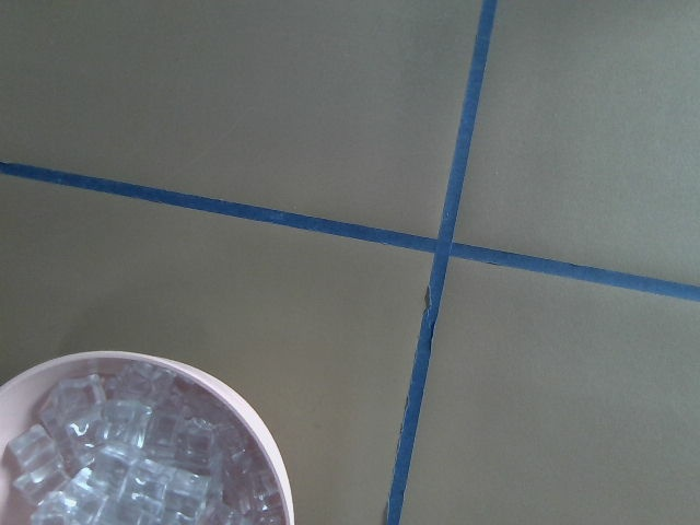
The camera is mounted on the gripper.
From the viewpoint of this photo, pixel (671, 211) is 0.345 m away.
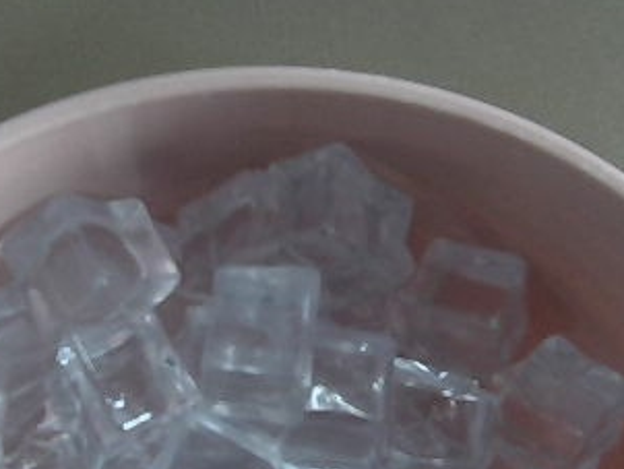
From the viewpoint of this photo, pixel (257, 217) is 0.188 m away.
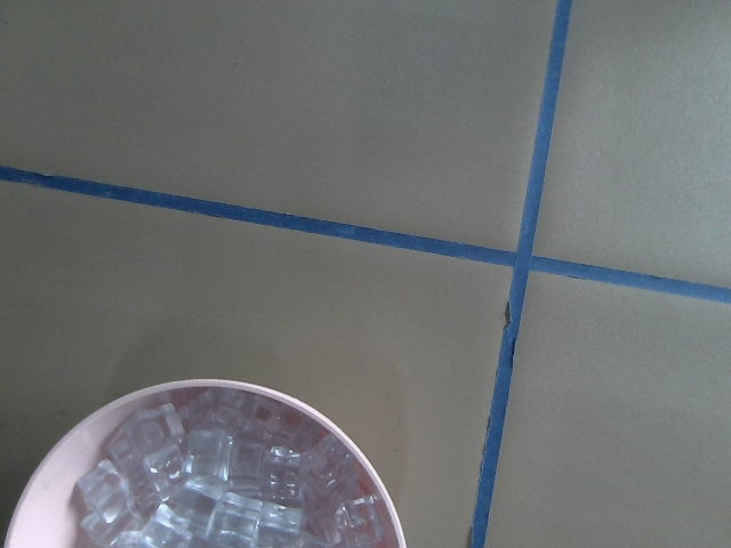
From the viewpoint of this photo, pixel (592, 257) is 0.358 m away.
